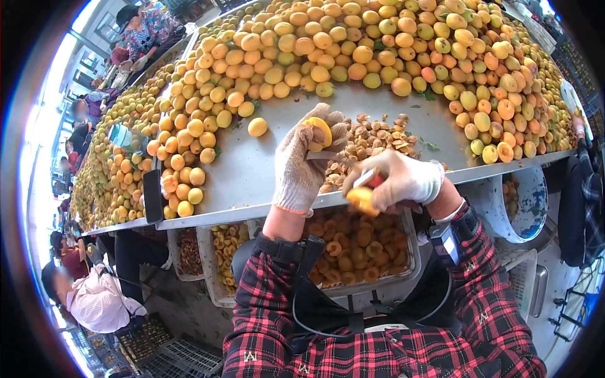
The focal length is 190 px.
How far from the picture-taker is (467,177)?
0.318 m

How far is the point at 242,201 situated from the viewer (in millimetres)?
446

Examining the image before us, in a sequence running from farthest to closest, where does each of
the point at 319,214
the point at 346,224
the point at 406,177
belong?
the point at 319,214 > the point at 346,224 > the point at 406,177

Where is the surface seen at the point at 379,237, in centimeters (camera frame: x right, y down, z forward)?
(17.4, 13.0, 53.7)

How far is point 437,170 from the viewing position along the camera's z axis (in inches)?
8.88

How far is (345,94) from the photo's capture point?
0.458 m

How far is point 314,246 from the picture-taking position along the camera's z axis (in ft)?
0.992

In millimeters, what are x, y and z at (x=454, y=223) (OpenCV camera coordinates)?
(187, 43, 221)

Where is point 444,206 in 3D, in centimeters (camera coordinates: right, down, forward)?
(17.4, 1.8, 23.0)

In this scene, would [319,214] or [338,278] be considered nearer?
[338,278]

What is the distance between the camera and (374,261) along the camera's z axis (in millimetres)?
519

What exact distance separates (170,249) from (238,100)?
0.996 m

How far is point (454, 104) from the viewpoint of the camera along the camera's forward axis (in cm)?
36.1

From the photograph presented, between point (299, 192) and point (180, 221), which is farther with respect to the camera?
point (180, 221)

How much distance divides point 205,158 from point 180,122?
0.173 metres

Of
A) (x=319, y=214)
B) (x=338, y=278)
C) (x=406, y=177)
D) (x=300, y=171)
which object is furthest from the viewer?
(x=319, y=214)

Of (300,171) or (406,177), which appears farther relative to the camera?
(300,171)

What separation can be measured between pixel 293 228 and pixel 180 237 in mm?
986

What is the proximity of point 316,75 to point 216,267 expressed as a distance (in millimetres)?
928

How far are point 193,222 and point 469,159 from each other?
71.6cm

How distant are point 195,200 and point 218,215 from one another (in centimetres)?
13.2

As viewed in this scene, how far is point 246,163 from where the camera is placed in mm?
464

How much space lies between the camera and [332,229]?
59.5 centimetres
